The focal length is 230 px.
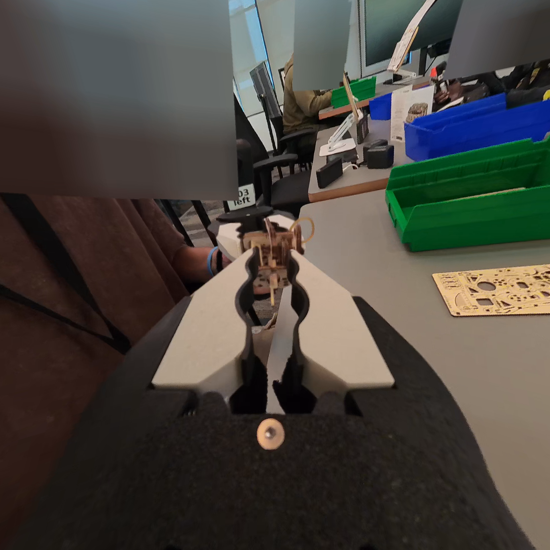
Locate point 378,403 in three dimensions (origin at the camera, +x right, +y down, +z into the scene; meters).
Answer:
(0.026, 0.033, 0.059)

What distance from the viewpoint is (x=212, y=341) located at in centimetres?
7.5

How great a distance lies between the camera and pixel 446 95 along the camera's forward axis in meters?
1.11

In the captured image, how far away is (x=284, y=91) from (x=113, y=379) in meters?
2.38

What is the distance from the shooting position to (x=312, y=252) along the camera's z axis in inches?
21.21

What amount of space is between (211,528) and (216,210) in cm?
324.0

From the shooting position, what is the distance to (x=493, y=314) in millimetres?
307

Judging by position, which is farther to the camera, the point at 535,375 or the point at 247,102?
the point at 247,102

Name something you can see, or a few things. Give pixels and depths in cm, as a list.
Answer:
- punched-out plywood parts sheet (494, 290): 33.4 cm
- blue bin (476, 131): 58.8 cm
- green bin (464, 205): 36.2 cm

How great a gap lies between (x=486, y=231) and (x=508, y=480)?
0.35 meters

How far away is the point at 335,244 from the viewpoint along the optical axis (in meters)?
0.54

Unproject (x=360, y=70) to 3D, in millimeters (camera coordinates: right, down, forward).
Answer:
(1448, -3455, 3907)

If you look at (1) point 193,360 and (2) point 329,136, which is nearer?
(1) point 193,360

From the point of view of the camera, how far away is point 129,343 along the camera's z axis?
254 mm

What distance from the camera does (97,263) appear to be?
249 mm

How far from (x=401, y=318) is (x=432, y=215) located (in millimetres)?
184

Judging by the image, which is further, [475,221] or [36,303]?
[475,221]

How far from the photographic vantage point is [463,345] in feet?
0.95
